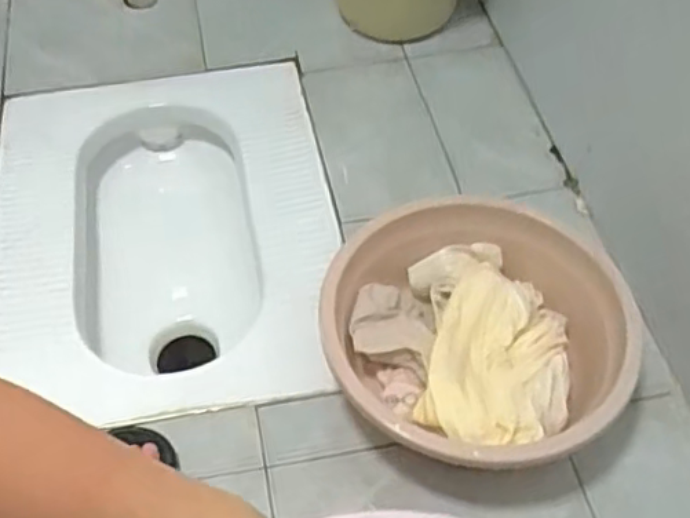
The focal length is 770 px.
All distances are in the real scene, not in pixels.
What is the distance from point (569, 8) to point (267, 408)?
0.764 meters

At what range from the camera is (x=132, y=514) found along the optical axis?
1.042ft

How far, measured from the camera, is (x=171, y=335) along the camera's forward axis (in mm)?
1059

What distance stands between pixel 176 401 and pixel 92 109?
20.59 inches

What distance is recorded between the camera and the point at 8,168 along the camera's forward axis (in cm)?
103.9

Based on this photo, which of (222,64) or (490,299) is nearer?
(490,299)

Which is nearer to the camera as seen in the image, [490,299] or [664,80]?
[490,299]

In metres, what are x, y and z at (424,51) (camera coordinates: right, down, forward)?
(0.130, -0.340, 1.276)

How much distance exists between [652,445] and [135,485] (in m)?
0.622

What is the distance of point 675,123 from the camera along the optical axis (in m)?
1.194

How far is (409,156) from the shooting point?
1118 millimetres

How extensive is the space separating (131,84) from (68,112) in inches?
4.13

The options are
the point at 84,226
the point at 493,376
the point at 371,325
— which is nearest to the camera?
the point at 493,376

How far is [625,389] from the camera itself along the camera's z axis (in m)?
0.706

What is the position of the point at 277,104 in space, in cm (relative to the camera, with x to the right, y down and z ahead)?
(-10.1, -23.2, 115.5)

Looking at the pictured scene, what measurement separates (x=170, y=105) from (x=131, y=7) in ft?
0.871

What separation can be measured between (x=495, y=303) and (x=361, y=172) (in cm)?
38.2

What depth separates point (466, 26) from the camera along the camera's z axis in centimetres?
125.8

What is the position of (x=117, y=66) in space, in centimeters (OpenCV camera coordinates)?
(-36.0, -30.4, 120.7)

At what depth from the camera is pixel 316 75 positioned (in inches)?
46.95

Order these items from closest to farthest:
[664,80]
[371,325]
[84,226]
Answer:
[371,325], [84,226], [664,80]

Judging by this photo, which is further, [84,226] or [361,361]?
[84,226]

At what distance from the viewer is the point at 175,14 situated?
1.263 m
